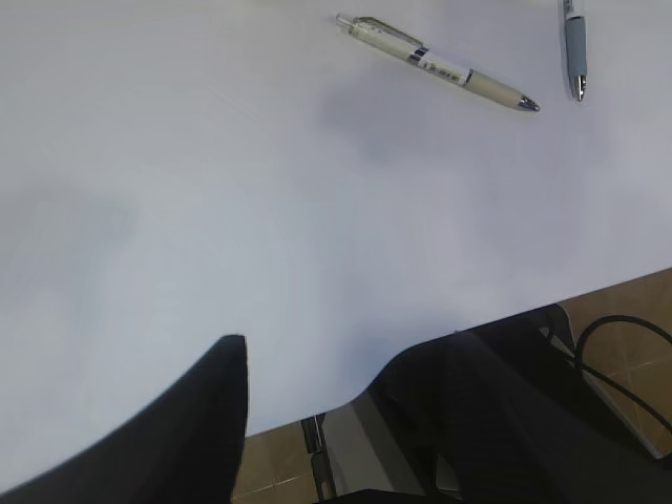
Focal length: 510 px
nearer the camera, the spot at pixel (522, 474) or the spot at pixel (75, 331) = spot at pixel (522, 474)
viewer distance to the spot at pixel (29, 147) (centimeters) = 32
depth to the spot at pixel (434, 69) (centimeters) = 34
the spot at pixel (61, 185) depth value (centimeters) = 32
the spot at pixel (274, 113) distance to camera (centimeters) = 34
